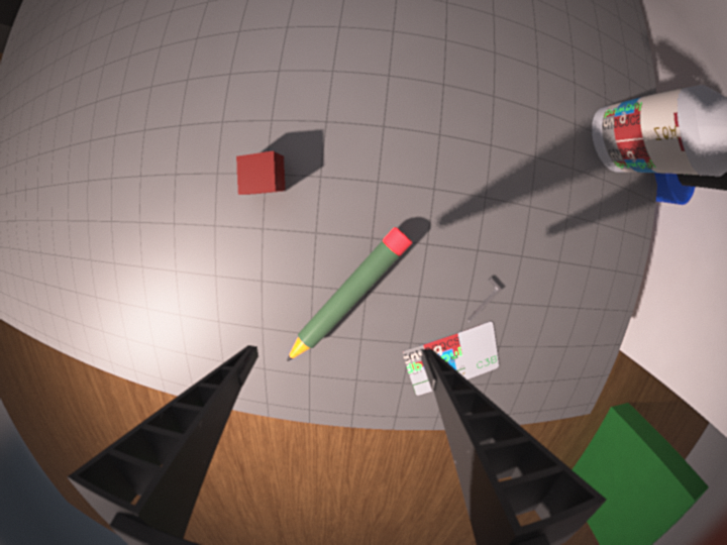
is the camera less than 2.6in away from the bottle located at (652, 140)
No.
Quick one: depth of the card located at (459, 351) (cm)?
Roughly 25.5cm.
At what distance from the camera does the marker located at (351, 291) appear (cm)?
The marker located at (351, 291) sits about 22.2cm away.
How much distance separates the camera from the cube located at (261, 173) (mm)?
I'd say 189mm.
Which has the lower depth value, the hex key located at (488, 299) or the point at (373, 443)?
The nearer one is the hex key located at (488, 299).
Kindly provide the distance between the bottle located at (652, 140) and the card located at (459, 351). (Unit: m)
About 0.249m apart.
